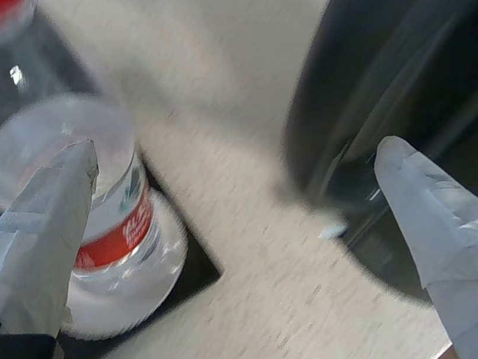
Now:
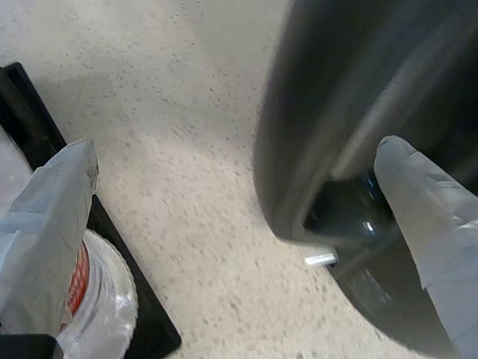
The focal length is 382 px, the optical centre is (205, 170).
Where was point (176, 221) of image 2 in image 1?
[212, 185]
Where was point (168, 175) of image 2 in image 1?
[203, 149]
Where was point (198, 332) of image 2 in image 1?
[235, 268]
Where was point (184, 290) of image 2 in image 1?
[221, 238]
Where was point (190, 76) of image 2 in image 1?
[218, 69]
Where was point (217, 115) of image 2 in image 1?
[243, 101]
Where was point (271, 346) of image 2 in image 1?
[292, 282]
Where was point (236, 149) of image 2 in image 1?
[259, 129]
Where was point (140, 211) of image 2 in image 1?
[181, 177]
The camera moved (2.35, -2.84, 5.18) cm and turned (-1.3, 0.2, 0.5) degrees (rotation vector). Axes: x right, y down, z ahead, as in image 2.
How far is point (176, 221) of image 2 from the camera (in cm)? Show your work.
In image 1: (212, 185)
Lens distortion: small
With the camera's turn undone = (212, 185) rotated by (1.3, -0.2, -0.5) degrees = (211, 176)
Parallax in y = 176 − 221 = -45 px
Pixels from centre = 176 − 170 = 6 px
Depth = (focal length × move down − pixels from centre × move ahead) ÷ parallax = (382 × (-2.84) − 6 × 5.18) ÷ (-45) = (-1084.88 − 31.08) ÷ (-45) = -1115.96 ÷ (-45) = 24.8 cm
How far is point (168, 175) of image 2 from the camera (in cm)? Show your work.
In image 1: (203, 149)
Lens distortion: small
With the camera's turn undone = (203, 149) rotated by (1.3, -0.2, -0.5) degrees = (201, 140)
Parallax in y = 140 − 175 = -35 px
Pixels from centre = 140 − 170 = -30 px
Depth = (focal length × move down − pixels from centre × move ahead) ÷ parallax = (382 × (-2.84) − (-30) × 5.18) ÷ (-35) = (-1084.88 − (-155.4)) ÷ (-35) = -929.48 ÷ (-35) = 26.6 cm
